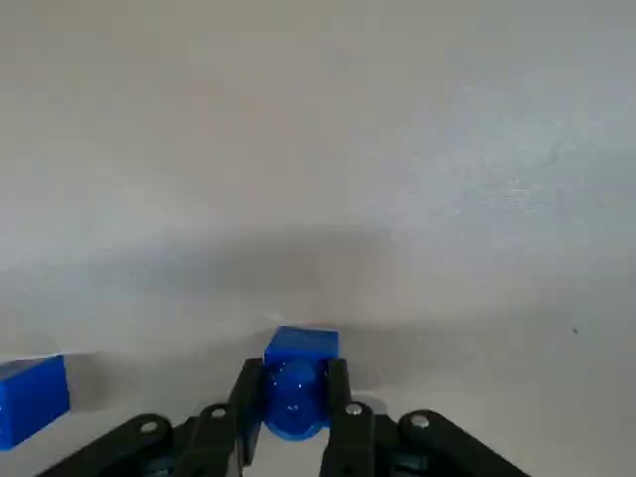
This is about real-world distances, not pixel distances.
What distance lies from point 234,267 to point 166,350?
5.7cm

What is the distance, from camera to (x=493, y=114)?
0.181m

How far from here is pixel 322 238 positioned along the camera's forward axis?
7.49 inches

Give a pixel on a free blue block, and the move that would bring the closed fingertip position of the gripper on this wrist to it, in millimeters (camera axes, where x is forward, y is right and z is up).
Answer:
(30, 398), offset (28, -131, -22)

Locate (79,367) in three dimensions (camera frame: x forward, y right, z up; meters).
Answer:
(0.203, -0.128, -0.068)

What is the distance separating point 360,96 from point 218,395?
16.6cm

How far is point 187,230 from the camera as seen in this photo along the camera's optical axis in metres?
0.196

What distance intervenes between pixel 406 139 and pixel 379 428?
5.14 inches

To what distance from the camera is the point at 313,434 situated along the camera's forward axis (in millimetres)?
147

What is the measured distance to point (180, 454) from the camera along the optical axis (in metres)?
0.083

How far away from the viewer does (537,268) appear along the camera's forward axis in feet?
0.596

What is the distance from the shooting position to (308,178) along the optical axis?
19.0cm

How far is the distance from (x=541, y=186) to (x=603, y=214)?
3.1 cm

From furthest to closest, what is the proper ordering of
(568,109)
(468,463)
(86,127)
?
(86,127), (568,109), (468,463)

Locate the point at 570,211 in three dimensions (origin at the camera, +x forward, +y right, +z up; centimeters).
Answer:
(18.0, 11.8, 1.4)

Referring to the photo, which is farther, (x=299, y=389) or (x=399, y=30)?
(x=399, y=30)

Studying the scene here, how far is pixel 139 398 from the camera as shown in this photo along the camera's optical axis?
0.201 metres

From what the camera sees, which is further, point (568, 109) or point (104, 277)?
point (104, 277)
